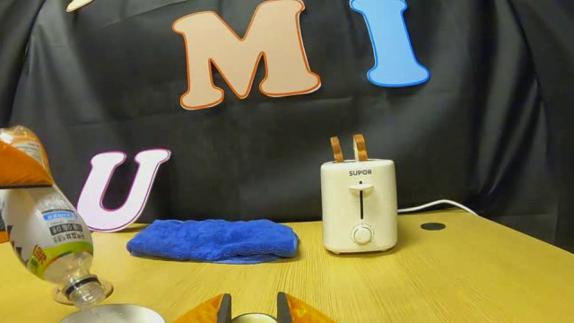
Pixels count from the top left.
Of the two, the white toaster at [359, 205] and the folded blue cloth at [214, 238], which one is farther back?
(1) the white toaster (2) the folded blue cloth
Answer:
(2) the folded blue cloth
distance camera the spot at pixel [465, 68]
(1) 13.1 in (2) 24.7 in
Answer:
(2) 24.7 in
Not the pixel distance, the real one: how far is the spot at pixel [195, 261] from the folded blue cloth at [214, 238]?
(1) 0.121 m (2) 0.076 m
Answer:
(2) 0.076 m
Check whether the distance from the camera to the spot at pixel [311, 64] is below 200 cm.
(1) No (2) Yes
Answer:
(2) Yes
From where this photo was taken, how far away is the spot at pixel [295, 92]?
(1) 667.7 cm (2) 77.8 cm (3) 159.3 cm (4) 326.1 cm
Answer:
(2) 77.8 cm
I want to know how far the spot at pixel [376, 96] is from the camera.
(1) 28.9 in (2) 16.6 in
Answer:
(1) 28.9 in
